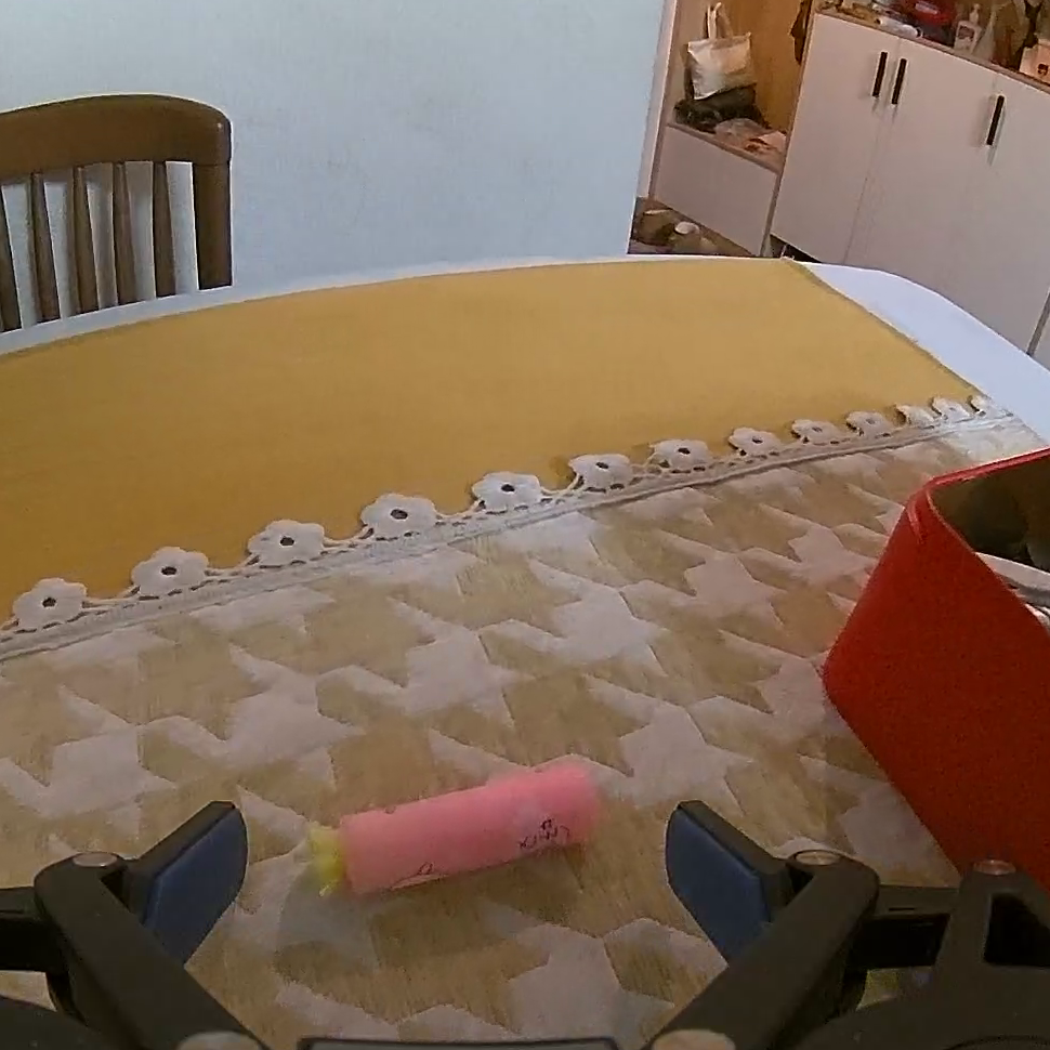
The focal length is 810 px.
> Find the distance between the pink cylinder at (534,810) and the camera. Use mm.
161 millimeters
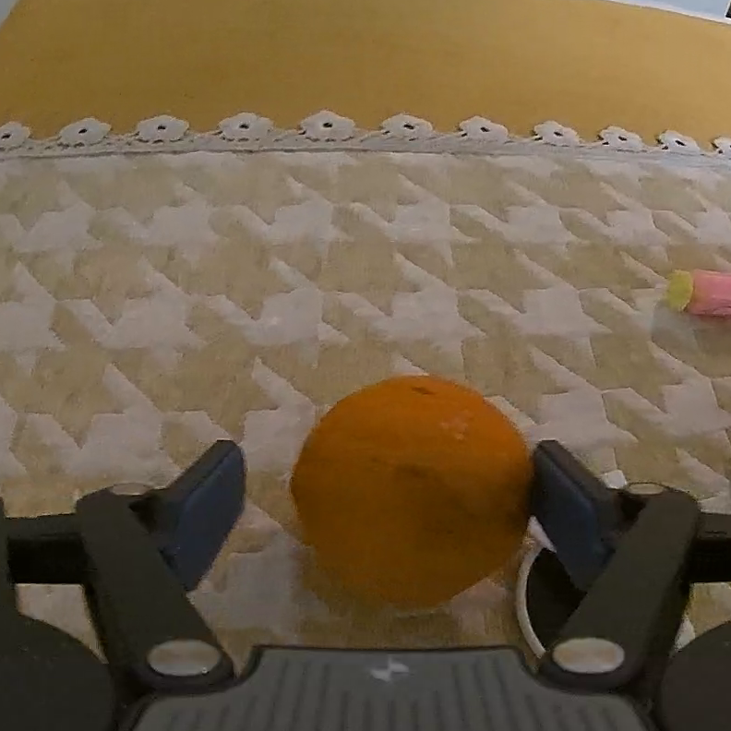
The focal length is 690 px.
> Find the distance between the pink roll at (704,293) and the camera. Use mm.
238 millimeters
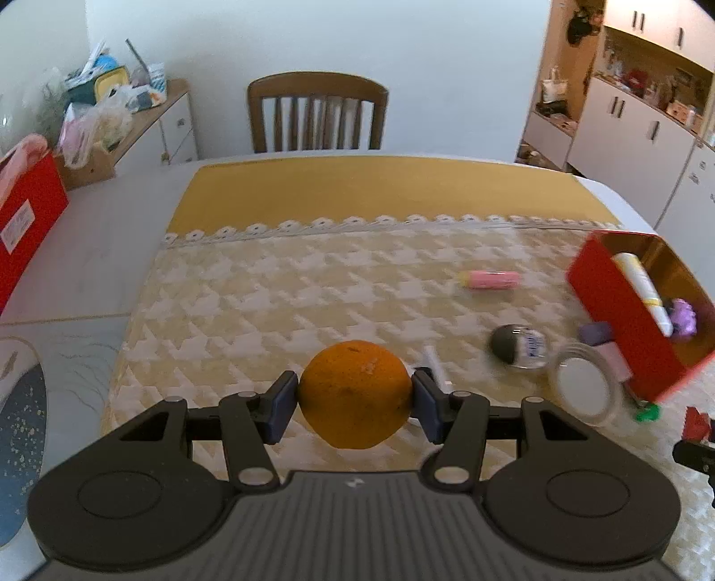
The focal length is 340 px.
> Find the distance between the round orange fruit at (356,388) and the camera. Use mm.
129 millimeters
